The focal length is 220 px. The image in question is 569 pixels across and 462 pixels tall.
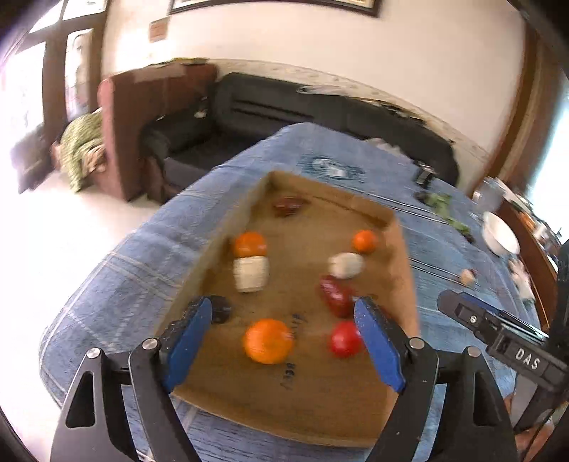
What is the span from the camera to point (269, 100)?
1262 mm

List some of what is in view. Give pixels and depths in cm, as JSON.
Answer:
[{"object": "shallow cardboard tray", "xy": [402, 263], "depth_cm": 24.0}, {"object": "red fruit", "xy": [344, 339], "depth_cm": 15.9}, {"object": "dark sofa", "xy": [285, 107], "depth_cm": 125.4}, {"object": "brown cabinet", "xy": [142, 117], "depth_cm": 99.7}]

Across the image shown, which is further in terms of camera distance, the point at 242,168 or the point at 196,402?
the point at 242,168

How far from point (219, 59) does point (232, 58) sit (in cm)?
12.6

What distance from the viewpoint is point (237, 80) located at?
1.27m

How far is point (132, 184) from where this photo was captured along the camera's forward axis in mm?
1233

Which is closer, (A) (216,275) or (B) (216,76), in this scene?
(A) (216,275)

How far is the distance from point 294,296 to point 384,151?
2.208 ft

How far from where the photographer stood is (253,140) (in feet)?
4.57

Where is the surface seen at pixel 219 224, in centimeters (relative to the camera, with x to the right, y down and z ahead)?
(-7.6, -1.8, 25.5)

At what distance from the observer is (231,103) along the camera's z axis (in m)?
1.32

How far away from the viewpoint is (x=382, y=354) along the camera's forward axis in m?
0.07

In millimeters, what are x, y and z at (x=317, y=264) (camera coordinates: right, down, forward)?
(38, 28, 245)

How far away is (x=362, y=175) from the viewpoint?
1.526ft

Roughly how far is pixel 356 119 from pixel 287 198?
121.3cm

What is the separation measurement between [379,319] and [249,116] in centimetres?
155.5

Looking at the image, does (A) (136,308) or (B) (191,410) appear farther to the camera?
(A) (136,308)

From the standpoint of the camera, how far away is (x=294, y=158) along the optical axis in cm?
44.3
